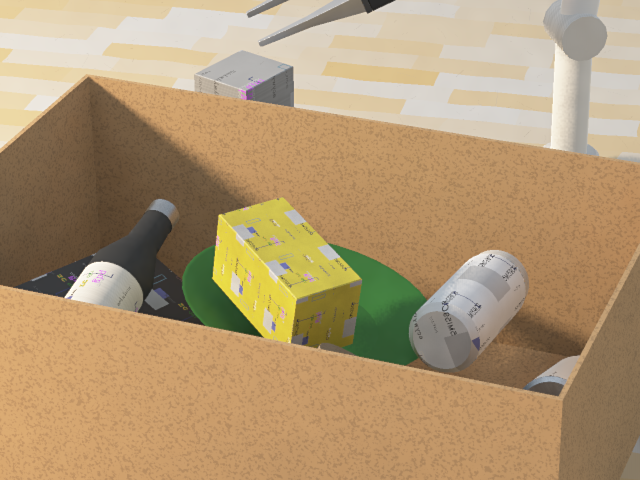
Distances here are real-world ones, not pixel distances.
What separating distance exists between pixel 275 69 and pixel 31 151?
26.2 cm

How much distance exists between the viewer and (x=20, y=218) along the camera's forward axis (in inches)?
78.69

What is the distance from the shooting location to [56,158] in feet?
6.721

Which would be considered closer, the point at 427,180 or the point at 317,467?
the point at 317,467

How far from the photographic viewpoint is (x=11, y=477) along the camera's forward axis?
181.9 centimetres

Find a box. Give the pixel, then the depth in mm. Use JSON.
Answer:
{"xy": [285, 276], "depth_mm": 1760}

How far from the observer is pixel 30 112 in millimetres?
2521

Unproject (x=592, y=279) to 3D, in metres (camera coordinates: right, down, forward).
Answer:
(0.256, 0.037, 1.977)

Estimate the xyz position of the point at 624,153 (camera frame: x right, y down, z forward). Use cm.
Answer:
(34.8, -9.9, 240.9)

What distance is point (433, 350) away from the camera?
1.813 m

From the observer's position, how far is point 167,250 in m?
2.148

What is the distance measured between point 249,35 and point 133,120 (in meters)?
0.649

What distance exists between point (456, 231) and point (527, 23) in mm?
791

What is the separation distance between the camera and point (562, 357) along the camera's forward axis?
2026 millimetres

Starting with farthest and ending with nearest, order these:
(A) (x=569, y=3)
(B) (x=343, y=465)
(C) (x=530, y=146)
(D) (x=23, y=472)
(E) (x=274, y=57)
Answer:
(E) (x=274, y=57) → (A) (x=569, y=3) → (C) (x=530, y=146) → (D) (x=23, y=472) → (B) (x=343, y=465)

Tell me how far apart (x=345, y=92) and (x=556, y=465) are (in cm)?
103.3

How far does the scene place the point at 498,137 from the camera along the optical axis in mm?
2448

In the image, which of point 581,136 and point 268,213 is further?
point 581,136
